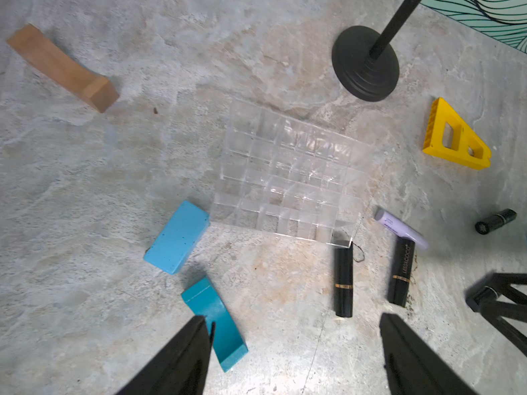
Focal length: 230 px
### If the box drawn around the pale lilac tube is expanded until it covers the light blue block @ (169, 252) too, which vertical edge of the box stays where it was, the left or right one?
Right

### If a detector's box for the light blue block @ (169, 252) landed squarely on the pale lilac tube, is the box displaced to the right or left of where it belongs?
Right

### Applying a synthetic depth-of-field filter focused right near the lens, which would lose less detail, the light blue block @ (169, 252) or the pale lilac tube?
The light blue block

